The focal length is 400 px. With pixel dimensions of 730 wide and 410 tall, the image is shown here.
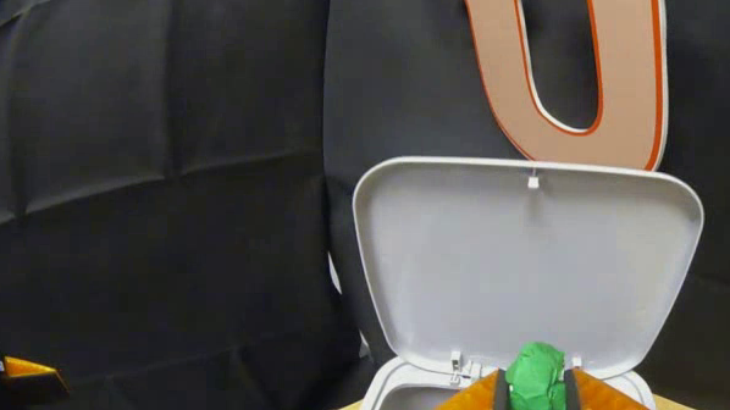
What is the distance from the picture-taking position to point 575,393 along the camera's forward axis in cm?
10.0

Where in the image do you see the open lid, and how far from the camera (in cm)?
(525,271), 22.3 cm

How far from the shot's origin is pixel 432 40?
49.5 cm

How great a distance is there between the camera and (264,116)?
0.636 m

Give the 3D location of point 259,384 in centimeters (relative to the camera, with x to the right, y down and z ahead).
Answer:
(-25.2, 40.1, 72.1)

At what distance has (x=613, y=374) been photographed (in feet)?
0.770

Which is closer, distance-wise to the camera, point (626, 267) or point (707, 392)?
point (626, 267)

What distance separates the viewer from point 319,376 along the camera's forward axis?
2.611 feet

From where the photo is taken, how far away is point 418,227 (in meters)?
0.233

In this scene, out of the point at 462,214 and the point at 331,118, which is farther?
the point at 331,118

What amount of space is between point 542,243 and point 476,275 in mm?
50

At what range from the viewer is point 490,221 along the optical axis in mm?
213

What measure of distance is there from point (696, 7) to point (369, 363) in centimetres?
92.4

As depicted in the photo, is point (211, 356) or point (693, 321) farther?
point (211, 356)

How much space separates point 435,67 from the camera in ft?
1.654

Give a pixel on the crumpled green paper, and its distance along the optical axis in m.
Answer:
(537, 387), 0.111 m

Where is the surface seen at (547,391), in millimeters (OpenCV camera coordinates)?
(55, 73, 109)

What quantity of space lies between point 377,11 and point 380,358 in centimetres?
74.2

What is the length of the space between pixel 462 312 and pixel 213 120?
0.517m
